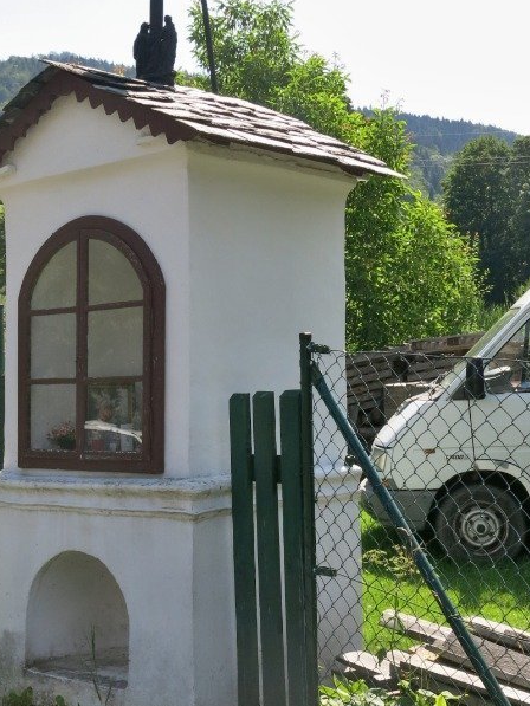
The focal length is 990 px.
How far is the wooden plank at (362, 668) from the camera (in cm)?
427.3
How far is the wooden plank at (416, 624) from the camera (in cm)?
448.4
